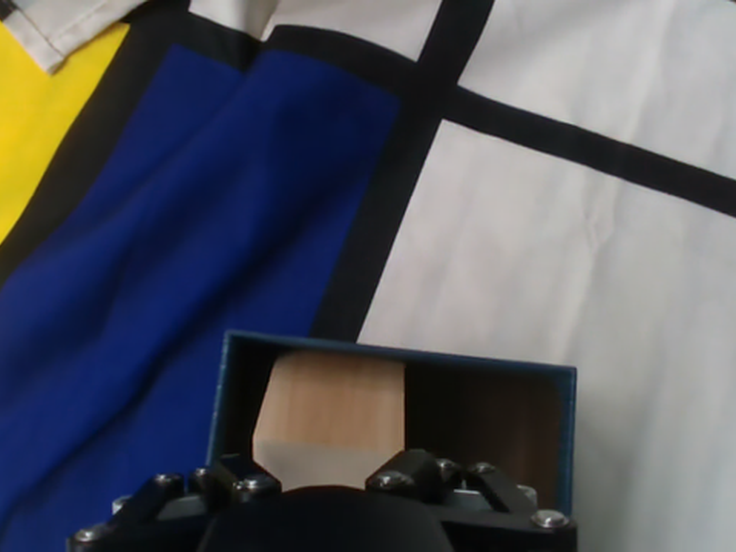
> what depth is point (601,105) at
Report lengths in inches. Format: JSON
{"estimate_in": 15.1}
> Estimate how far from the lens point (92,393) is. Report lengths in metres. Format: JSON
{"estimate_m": 0.338}
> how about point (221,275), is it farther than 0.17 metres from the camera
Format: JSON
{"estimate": true}
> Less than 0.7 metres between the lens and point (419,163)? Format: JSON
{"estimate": true}
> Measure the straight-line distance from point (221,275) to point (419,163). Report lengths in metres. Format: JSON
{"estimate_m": 0.121}
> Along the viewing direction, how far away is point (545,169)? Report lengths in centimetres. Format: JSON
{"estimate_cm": 37.5}
